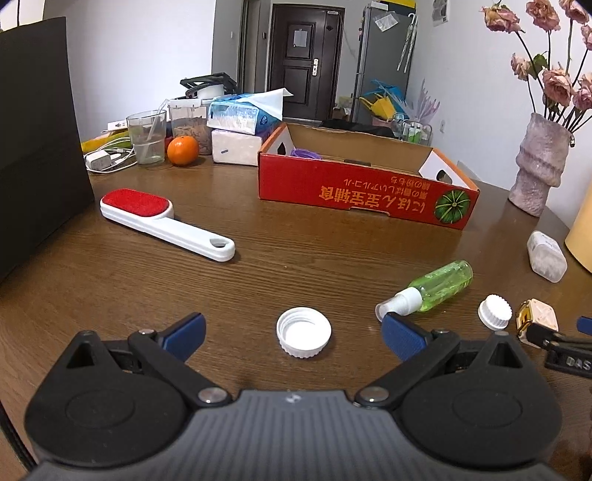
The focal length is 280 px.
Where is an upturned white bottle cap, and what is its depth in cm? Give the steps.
Position in the image: (303, 337)
Edge pixels: (277, 320), (327, 343)
Size in pixels = √((327 - 277)² + (343 - 320)²) = 55 px
Real size ≈ 4.3 cm
Depth = focal length × real size / size in pixels = 280 × 4.3 / 55 = 21.9 cm
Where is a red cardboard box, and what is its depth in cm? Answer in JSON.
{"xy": [365, 192], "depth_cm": 37.5}
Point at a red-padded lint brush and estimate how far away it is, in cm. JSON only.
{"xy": [163, 222], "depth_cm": 30.1}
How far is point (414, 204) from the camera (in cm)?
37.5
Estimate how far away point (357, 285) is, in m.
0.276
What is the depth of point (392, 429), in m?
0.047
